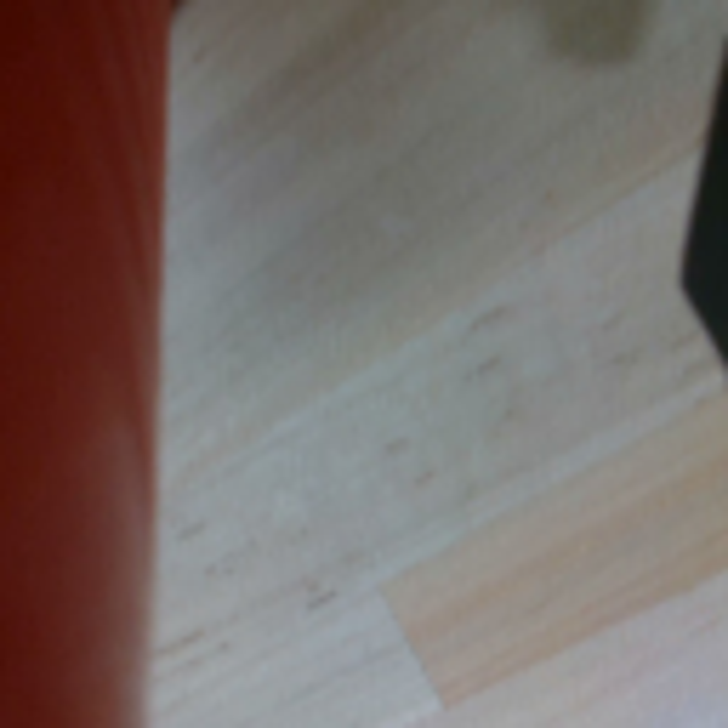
Compute the depth of the spot at (236, 349) in camera coordinates. A rough figure will do.
11cm.
What's the camera depth reading for the spot at (173, 406)? A rough figure will do.
11cm.
the spot at (372, 582) or the spot at (497, 48) nearer to camera
The spot at (497, 48).
From the spot at (173, 406), how far is the spot at (372, 582)? A rough figure will do.
5cm.
I'd like the distance from the camera to the spot at (480, 349). A rough figure will do.
11cm.
Check whether the distance from the camera to the spot at (708, 600) is below 9.3cm.
No.
